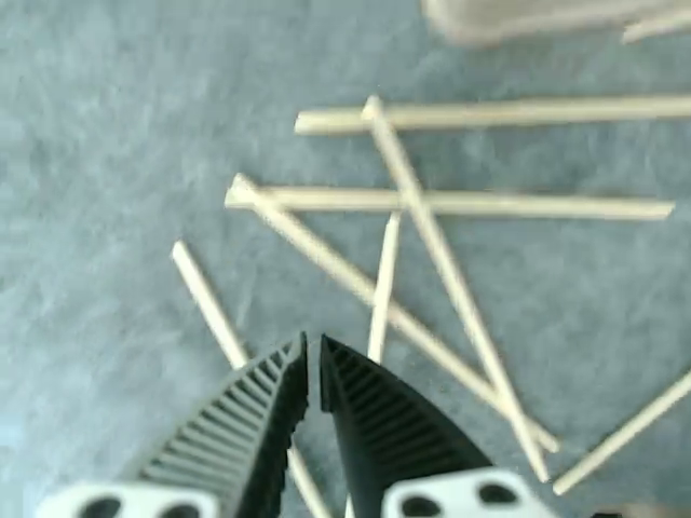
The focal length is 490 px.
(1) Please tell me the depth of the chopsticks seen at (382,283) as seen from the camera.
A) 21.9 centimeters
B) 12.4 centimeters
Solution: A) 21.9 centimeters
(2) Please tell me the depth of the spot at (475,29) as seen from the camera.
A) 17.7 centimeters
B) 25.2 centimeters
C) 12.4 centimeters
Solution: A) 17.7 centimeters
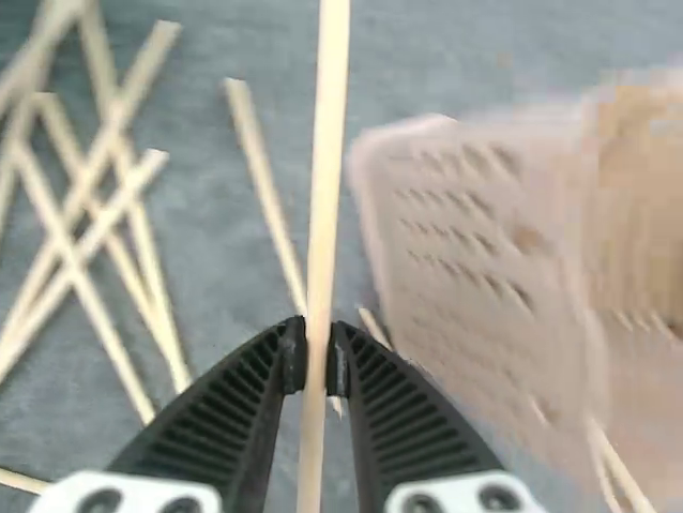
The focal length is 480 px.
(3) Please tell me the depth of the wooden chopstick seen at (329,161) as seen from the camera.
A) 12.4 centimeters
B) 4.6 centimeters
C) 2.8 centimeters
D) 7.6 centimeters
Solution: A) 12.4 centimeters
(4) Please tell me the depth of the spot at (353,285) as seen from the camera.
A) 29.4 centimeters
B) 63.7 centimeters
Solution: A) 29.4 centimeters
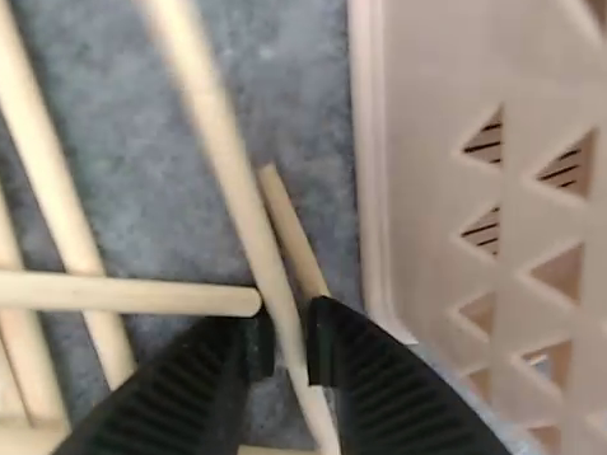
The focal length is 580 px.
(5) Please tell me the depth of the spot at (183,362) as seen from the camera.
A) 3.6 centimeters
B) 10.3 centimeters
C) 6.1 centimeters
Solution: B) 10.3 centimeters
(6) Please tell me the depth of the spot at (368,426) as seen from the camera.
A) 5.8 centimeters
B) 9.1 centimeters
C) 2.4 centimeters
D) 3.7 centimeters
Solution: B) 9.1 centimeters
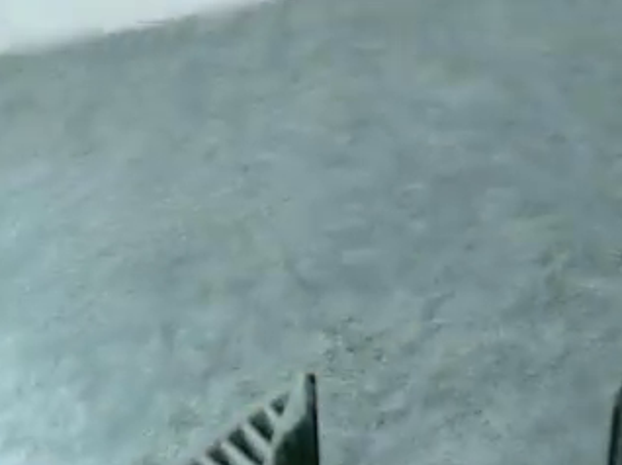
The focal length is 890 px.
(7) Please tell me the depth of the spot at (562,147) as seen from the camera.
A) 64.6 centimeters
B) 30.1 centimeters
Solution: B) 30.1 centimeters
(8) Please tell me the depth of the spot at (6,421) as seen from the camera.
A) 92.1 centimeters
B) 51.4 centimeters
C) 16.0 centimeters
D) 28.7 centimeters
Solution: D) 28.7 centimeters
